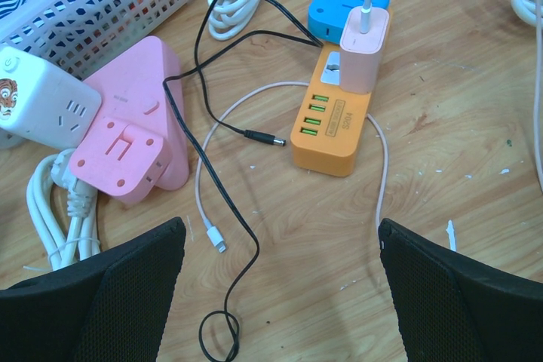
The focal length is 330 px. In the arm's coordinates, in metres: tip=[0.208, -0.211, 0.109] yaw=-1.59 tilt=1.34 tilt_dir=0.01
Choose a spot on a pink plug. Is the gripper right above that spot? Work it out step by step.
Pink plug: pixel (363, 53)
Going straight down, the gripper lands at: (300, 270)
Error right in the image ~ 0.050 m
Error up in the image ~ 0.120 m
Image right, in the arm's axes = (cos(yaw), sin(yaw)) = (cos(-1.59), sin(-1.59)) = (-0.019, -1.000)
Image up, in the arm's axes = (-sin(yaw), cos(yaw)) = (1.000, -0.019)
Move = error right * image right + error up * image up = 0.050 * (-0.019, -1.000) + 0.120 * (1.000, -0.019) = (0.119, -0.052) m
New position = tip + move = (0.208, -0.211) + (0.119, -0.052) = (0.327, -0.263) m
Distance to move = sqrt(0.119**2 + (-0.052)**2) = 0.130 m
Lined up (within 0.02 m)? 0.130 >= 0.02, so no
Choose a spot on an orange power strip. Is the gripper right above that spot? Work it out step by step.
Orange power strip: pixel (331, 129)
Going straight down, the gripper lands at: (300, 270)
Error right in the image ~ 0.027 m
Error up in the image ~ 0.092 m
Image right, in the arm's axes = (cos(yaw), sin(yaw)) = (cos(-1.59), sin(-1.59)) = (-0.019, -1.000)
Image up, in the arm's axes = (-sin(yaw), cos(yaw)) = (1.000, -0.019)
Move = error right * image right + error up * image up = 0.027 * (-0.019, -1.000) + 0.092 * (1.000, -0.019) = (0.091, -0.029) m
New position = tip + move = (0.208, -0.211) + (0.091, -0.029) = (0.299, -0.240) m
Distance to move = sqrt(0.091**2 + (-0.029)**2) = 0.096 m
Lined up (within 0.02 m)? 0.096 >= 0.02, so no
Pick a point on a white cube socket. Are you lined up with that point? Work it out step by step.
White cube socket: pixel (32, 94)
Going straight down, the gripper lands at: (300, 270)
Error right in the image ~ -0.177 m
Error up in the image ~ 0.103 m
Image right, in the arm's axes = (cos(yaw), sin(yaw)) = (cos(-1.59), sin(-1.59)) = (-0.019, -1.000)
Image up, in the arm's axes = (-sin(yaw), cos(yaw)) = (1.000, -0.019)
Move = error right * image right + error up * image up = -0.177 * (-0.019, -1.000) + 0.103 * (1.000, -0.019) = (0.106, 0.175) m
New position = tip + move = (0.208, -0.211) + (0.106, 0.175) = (0.314, -0.036) m
Distance to move = sqrt(0.106**2 + 0.175**2) = 0.205 m
Lined up (within 0.02 m)? 0.205 >= 0.02, so no
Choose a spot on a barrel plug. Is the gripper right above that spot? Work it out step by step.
Barrel plug: pixel (265, 137)
Going straight down, the gripper lands at: (300, 270)
Error right in the image ~ -0.027 m
Error up in the image ~ 0.108 m
Image right, in the arm's axes = (cos(yaw), sin(yaw)) = (cos(-1.59), sin(-1.59)) = (-0.019, -1.000)
Image up, in the arm's axes = (-sin(yaw), cos(yaw)) = (1.000, -0.019)
Move = error right * image right + error up * image up = -0.027 * (-0.019, -1.000) + 0.108 * (1.000, -0.019) = (0.109, 0.025) m
New position = tip + move = (0.208, -0.211) + (0.109, 0.025) = (0.317, -0.186) m
Distance to move = sqrt(0.109**2 + 0.025**2) = 0.112 m
Lined up (within 0.02 m)? 0.112 >= 0.02, so no
